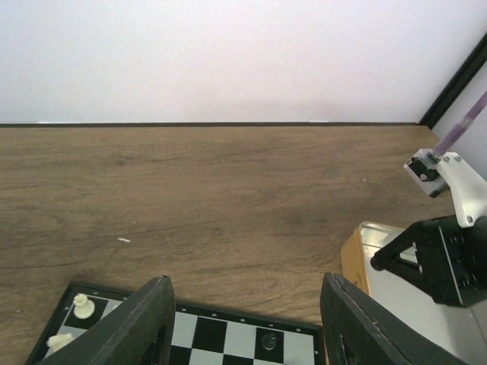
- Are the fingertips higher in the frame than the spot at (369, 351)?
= yes
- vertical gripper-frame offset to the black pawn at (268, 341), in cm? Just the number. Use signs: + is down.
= 21.0
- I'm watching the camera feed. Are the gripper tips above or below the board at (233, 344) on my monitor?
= above
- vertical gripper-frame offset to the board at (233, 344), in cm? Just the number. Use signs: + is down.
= 20.7
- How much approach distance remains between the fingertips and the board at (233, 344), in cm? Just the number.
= 13.7
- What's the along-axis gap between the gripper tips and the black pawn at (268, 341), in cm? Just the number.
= 14.3
